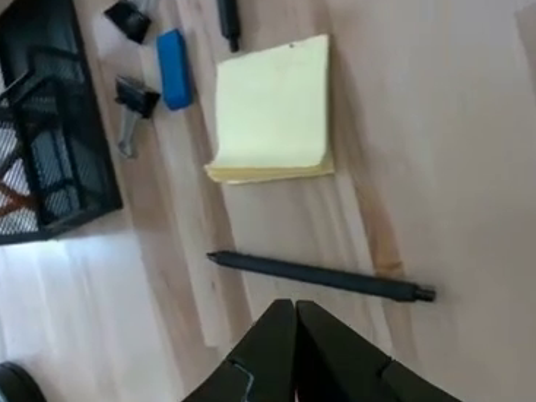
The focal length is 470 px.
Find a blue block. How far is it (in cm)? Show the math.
Location: (173, 50)
Endpoints: (170, 31), (179, 108)
Size in the image = sqrt((179 - 170)**2 + (108 - 31)**2) = 78 px
Physical size ~ 5.1 cm
Depth = focal length * physical size / size in the image = 470 * 5.1 / 78 = 30.7 cm
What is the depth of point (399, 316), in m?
0.252
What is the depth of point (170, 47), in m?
0.313
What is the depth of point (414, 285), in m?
0.242
